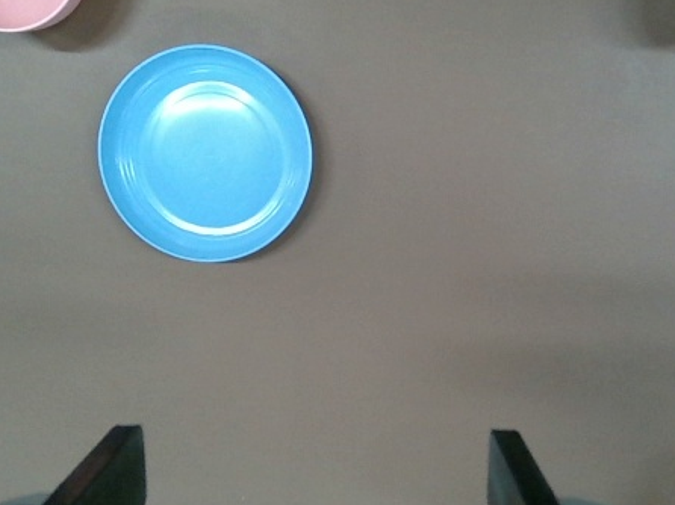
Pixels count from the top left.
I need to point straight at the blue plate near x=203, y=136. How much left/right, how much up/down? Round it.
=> left: 5 in; up: 4 in
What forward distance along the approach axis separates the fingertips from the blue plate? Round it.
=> 16 in
